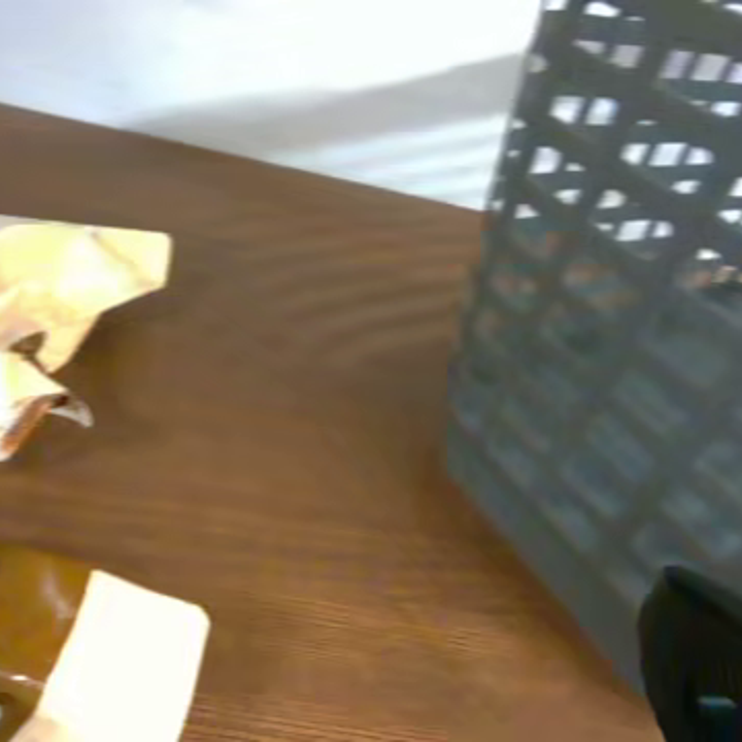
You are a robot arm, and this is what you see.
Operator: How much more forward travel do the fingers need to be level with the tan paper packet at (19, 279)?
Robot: 23.2 centimeters
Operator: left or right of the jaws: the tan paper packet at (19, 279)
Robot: left
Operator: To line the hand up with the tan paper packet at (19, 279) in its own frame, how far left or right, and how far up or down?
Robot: 14.1 centimeters left, then 2.7 centimeters down
